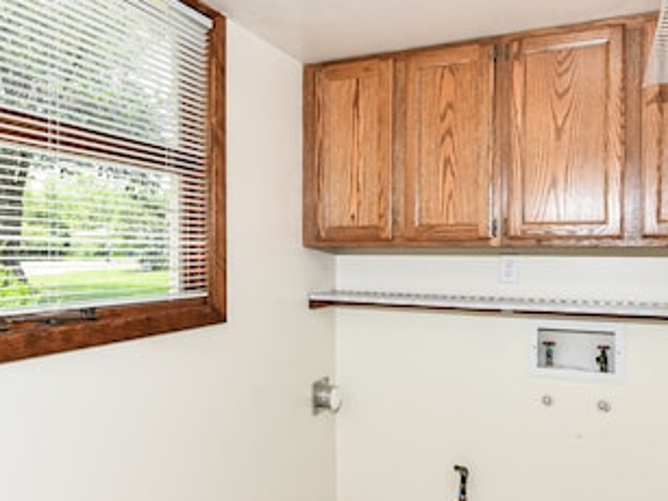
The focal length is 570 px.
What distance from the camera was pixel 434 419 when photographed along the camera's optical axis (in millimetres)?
2742

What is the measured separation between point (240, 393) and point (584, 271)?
62.0 inches

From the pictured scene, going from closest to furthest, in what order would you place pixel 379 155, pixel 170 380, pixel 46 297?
1. pixel 46 297
2. pixel 170 380
3. pixel 379 155

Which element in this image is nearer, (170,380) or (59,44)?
(59,44)

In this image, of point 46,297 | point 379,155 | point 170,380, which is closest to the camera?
point 46,297

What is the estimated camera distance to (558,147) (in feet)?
7.27

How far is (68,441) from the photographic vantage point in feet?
5.06

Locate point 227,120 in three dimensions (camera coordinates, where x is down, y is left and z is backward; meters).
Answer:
(-0.49, 0.40, -2.18)

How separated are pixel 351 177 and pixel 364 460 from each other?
1444 millimetres

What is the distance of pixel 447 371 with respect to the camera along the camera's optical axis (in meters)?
2.71

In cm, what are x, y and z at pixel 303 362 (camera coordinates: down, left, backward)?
(53, 14, -268)

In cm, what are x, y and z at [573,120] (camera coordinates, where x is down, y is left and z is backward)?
(-49, -92, -220)

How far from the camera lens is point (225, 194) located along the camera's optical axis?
2.15 m

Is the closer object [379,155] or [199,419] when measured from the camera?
[199,419]

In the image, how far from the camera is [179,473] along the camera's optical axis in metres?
1.92

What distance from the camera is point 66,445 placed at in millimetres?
1534

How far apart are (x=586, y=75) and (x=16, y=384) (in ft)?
7.08

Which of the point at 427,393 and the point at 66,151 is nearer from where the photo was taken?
the point at 66,151

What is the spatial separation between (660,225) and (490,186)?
631 mm

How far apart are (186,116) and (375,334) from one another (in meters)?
1.44

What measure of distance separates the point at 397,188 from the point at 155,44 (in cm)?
112

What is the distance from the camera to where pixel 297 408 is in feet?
8.57

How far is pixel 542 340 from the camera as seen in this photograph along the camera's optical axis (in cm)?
255
